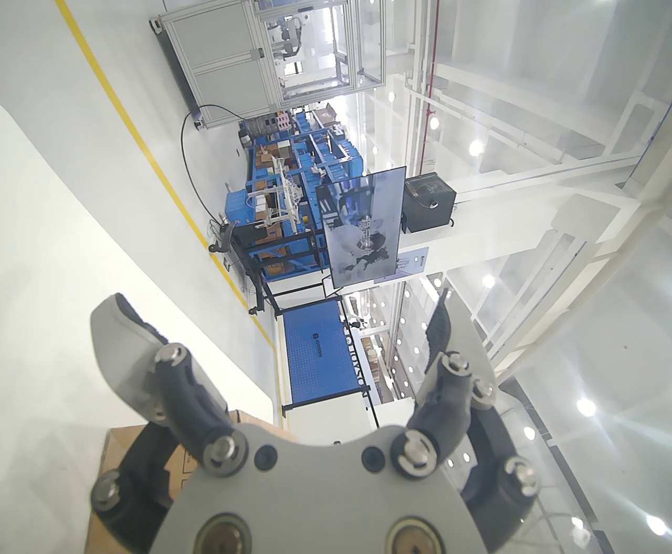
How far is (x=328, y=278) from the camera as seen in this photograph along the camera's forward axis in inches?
131.58

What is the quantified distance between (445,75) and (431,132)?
3.353 feet

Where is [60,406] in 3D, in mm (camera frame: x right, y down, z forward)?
(-254, 122, 224)

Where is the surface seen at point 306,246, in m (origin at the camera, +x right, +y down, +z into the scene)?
(-0.165, -0.397, 2.895)

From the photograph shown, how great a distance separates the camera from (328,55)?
301.5 cm

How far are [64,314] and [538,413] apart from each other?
25.346 feet

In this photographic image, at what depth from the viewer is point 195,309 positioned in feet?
5.698

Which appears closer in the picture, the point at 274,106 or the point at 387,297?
the point at 274,106

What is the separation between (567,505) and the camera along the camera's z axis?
4.275 meters

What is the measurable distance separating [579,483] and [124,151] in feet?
27.028

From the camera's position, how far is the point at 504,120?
4.098 m

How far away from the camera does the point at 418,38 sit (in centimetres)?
427.8

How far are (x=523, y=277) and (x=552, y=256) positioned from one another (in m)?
0.624

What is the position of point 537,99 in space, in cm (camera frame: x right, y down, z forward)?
(335.0, -281.6, 357.5)

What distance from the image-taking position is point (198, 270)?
6.254ft

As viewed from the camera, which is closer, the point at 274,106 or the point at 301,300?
the point at 274,106

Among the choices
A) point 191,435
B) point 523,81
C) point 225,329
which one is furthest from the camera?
point 523,81

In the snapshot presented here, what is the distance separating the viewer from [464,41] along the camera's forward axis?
4055 mm

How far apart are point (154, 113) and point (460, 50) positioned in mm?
5307

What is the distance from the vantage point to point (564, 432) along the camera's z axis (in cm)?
463.4

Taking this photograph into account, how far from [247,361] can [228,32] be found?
2.992 m

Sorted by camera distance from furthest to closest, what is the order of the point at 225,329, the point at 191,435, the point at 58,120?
the point at 225,329 → the point at 58,120 → the point at 191,435

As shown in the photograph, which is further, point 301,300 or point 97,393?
point 301,300
